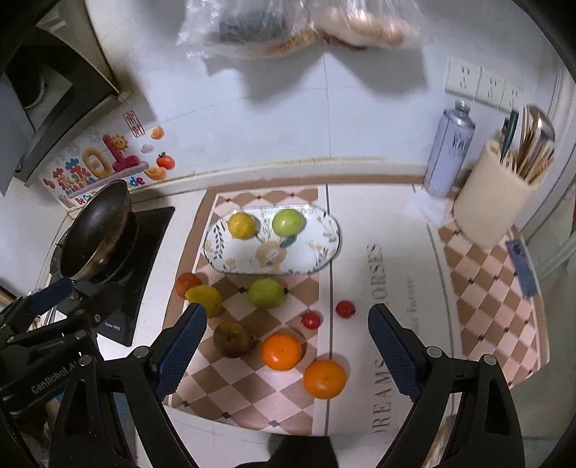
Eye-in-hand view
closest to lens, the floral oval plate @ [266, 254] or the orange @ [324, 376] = The orange.
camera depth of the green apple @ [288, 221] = 41.6 cm.
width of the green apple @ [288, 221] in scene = 6.1 cm.
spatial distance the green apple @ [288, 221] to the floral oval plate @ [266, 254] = 7.8 cm.
